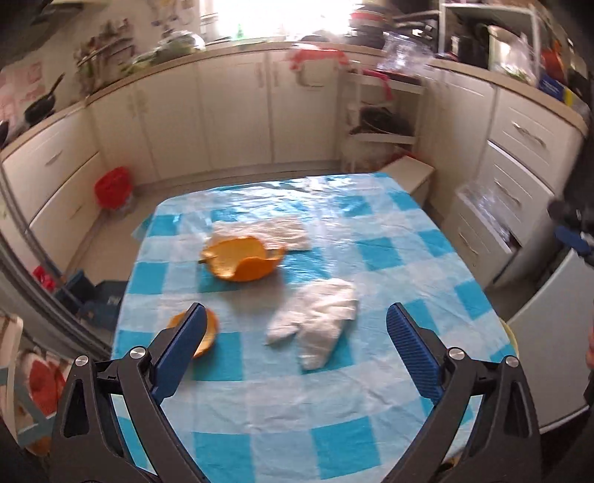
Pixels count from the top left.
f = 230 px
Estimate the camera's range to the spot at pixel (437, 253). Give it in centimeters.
29.9 centimeters or so.
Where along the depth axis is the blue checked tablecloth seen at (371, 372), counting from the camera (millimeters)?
191 millimeters, roughly.
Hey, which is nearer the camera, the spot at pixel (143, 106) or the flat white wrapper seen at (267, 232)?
Going with the flat white wrapper seen at (267, 232).
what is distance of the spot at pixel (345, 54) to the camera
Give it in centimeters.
Close to 83.6 centimeters.
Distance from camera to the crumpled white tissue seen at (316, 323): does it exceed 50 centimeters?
No
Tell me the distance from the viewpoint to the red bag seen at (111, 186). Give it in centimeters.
Maybe 95.0 centimeters.
